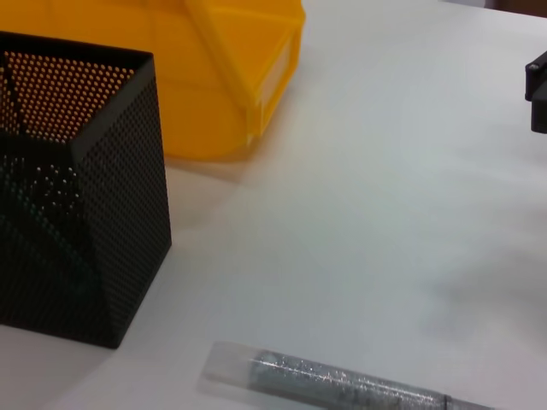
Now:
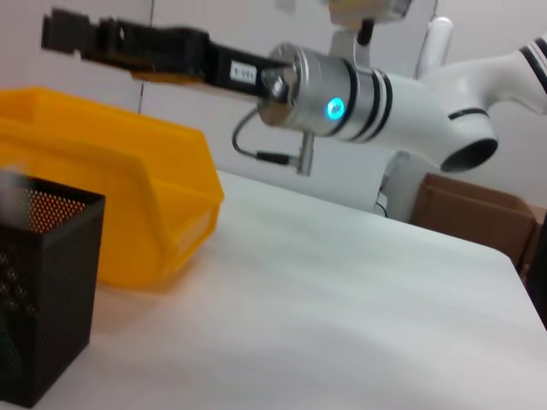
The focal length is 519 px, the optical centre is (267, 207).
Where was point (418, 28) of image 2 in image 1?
out of view
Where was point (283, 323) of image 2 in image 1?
[405, 183]
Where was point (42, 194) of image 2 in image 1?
[63, 59]
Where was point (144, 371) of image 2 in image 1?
[245, 274]
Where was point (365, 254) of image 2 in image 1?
[491, 68]
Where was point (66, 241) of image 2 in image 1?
[110, 138]
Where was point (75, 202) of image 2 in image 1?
[112, 67]
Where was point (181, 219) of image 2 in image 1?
[254, 56]
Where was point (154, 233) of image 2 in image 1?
[227, 89]
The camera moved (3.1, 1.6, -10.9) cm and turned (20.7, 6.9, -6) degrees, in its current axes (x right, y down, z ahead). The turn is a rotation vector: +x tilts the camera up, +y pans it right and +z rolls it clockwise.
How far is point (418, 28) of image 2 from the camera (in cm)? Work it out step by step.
In image 1: out of view, so can't triangulate
Depth ≈ 72.0 cm
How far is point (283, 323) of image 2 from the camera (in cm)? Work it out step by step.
In image 1: (405, 183)
Lens distortion: small
Corrected for the turn = (405, 183) rotated by (-20.7, -6.9, 6) degrees = (337, 386)
Parallax in y = 386 - 323 = 63 px
Pixels from centre = 386 - 207 = 179 px
Depth = (focal length · move down - pixels from centre · move ahead) / parallax = (519 · 1.6 - 179 · (-10.9)) / 63 = (830.4 - (-1951.1)) / 63 = 2781.5 / 63 = 44.2 cm
